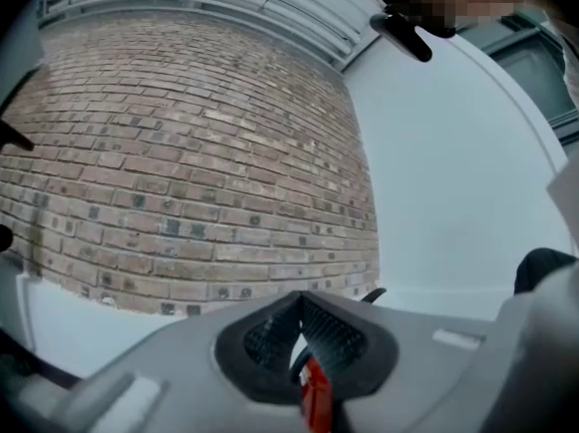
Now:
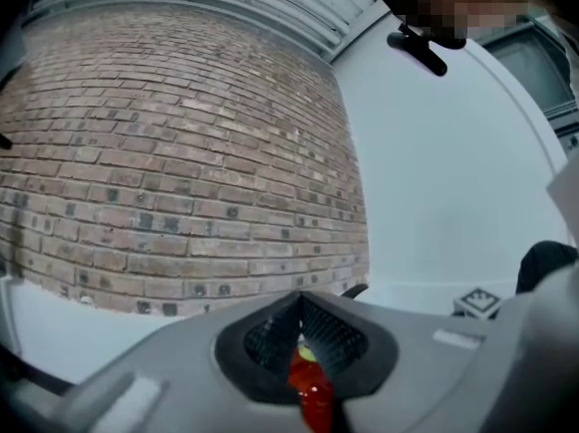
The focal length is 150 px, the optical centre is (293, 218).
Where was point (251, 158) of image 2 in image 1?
[271, 169]
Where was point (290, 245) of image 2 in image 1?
[306, 251]
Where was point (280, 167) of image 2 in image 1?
[298, 178]
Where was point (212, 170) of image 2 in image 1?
[236, 180]
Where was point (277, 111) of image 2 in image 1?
[294, 123]
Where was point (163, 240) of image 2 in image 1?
[190, 245]
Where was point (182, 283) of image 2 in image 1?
[207, 286]
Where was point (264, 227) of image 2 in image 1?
[283, 234]
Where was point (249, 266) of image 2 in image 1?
[269, 271]
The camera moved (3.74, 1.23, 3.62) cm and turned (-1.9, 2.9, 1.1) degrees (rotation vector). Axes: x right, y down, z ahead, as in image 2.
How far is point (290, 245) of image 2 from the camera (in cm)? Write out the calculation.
Match in image 1: (306, 251)
Lens distortion: small
Corrected for the turn = (306, 251) rotated by (1.9, -2.9, -1.1) degrees = (299, 246)
Disparity in x = 299 − 290 = 9 px, too small to triangulate
Depth ≈ 55.4 cm
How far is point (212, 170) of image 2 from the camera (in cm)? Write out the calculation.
Match in image 1: (236, 180)
Lens distortion: too large to triangulate
Depth ≈ 44.4 cm
